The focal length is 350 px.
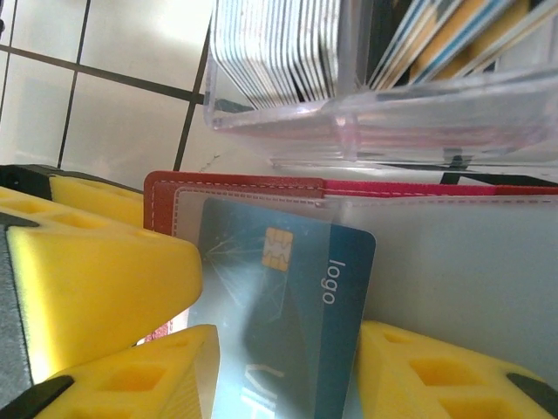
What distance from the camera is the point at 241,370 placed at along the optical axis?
0.329 ft

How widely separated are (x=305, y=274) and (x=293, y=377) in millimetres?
29

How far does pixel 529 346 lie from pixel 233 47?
3.46 inches

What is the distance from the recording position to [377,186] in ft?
0.299

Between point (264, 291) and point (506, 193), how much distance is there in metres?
0.065

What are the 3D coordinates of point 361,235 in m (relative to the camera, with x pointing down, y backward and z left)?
(0.005, -0.085, -0.020)

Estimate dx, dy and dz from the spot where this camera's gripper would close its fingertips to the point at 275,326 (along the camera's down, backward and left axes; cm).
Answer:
(-0.3, -0.2, 0.3)

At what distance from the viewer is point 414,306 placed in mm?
90

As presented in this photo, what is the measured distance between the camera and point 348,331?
0.284 ft

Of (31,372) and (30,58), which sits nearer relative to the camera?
(31,372)

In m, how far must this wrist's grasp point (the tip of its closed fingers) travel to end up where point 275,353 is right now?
0.006

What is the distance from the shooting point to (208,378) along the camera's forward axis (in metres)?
0.085

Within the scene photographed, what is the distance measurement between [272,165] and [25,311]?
0.077m

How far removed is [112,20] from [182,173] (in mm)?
117

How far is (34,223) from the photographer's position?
0.069 m

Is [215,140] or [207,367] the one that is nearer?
[207,367]

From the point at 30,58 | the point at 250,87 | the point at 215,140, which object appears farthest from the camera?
the point at 30,58

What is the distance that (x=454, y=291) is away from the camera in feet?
0.280

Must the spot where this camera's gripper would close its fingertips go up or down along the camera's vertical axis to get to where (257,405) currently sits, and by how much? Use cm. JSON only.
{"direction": "down", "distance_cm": 2.1}

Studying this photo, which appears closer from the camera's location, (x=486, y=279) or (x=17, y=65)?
(x=486, y=279)

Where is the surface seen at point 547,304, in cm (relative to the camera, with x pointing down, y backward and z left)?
(2.0, -7.5, -5.9)

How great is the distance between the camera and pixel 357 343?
0.089 m

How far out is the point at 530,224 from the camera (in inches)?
3.01

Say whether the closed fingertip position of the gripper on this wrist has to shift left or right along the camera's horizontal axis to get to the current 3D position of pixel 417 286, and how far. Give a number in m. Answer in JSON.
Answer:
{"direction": "right", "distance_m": 0.034}

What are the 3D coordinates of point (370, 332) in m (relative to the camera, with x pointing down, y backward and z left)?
(0.028, -0.082, -0.022)

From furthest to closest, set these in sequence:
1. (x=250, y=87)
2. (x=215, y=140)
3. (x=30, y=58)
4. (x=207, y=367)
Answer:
(x=30, y=58) → (x=215, y=140) → (x=207, y=367) → (x=250, y=87)

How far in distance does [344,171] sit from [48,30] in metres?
0.217
